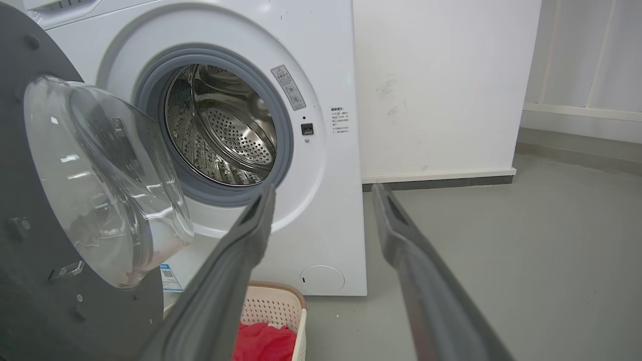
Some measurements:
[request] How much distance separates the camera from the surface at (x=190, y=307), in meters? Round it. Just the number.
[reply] 0.06
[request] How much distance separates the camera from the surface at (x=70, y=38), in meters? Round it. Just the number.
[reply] 0.44
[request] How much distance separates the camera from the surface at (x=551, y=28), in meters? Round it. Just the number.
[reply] 1.07
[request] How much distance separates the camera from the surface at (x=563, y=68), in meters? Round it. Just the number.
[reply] 1.12
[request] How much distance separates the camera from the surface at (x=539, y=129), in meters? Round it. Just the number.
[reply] 1.30
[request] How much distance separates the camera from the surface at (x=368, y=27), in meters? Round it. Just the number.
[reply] 0.88
